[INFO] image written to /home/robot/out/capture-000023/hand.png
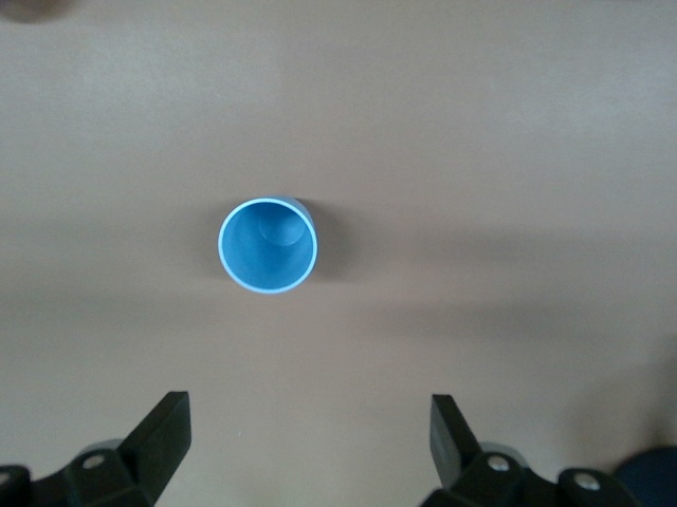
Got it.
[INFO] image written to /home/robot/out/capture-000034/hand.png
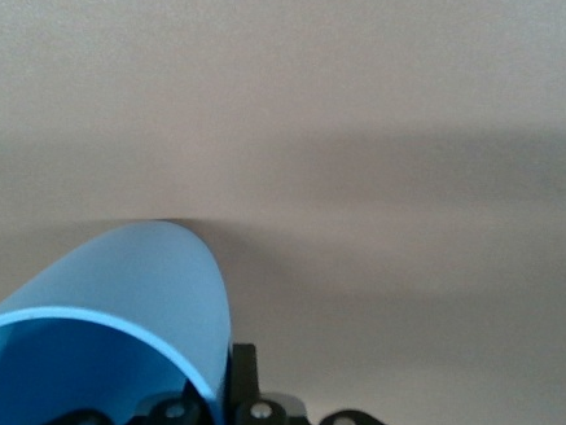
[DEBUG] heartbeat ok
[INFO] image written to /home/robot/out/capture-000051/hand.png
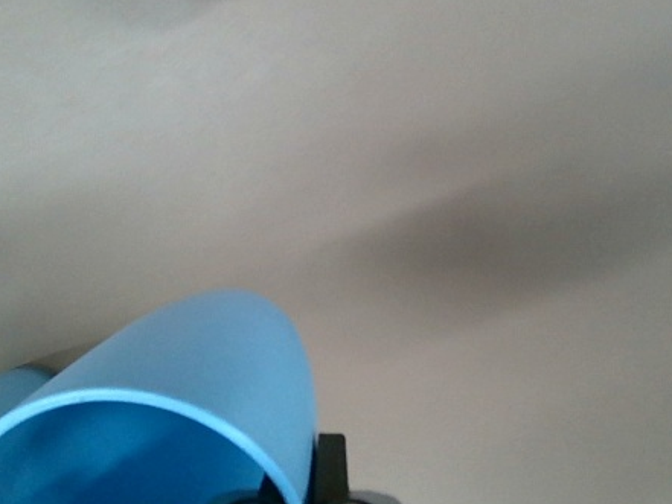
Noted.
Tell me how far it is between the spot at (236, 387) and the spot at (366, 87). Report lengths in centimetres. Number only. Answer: 28.2
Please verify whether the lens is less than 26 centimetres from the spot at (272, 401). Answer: yes
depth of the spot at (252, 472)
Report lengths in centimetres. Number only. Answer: 18.7
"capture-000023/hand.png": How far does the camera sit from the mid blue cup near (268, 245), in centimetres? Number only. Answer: 42.4
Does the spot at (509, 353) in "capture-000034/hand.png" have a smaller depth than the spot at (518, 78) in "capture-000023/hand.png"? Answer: yes
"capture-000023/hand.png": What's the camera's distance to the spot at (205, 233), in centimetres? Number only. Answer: 43.0
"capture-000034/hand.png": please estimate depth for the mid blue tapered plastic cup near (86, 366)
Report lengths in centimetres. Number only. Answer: 18.9
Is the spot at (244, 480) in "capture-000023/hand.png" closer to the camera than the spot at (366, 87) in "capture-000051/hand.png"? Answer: no
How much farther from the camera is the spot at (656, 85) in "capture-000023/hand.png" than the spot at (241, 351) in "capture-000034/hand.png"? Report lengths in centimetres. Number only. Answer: 23.5
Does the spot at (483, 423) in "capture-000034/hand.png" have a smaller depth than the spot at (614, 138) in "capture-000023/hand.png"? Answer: yes
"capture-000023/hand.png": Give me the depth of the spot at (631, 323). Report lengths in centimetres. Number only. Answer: 45.4
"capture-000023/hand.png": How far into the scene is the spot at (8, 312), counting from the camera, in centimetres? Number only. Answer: 45.6
